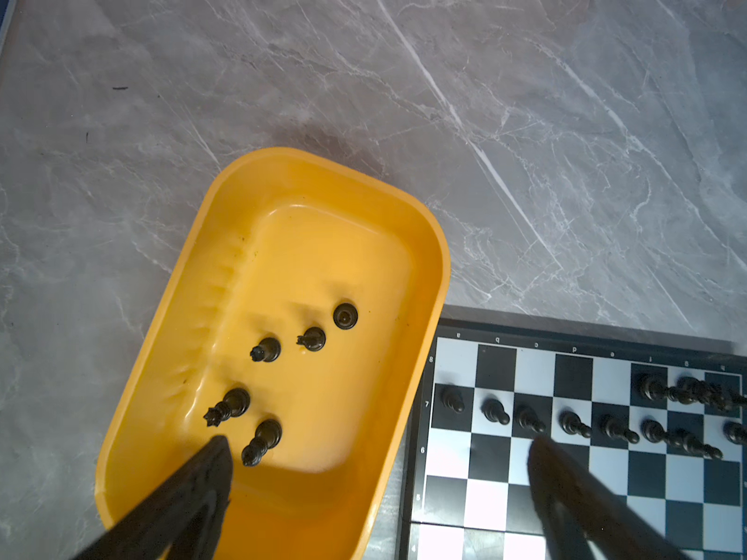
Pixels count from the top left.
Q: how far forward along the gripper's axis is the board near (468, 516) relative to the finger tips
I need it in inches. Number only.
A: 2.9
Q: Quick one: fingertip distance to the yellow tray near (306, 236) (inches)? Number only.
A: 7.7
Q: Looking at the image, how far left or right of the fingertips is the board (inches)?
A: right: 2.6
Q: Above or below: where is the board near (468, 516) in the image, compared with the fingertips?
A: below
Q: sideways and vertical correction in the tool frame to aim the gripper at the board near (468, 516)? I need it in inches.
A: right: 2.6, then down: 6.7
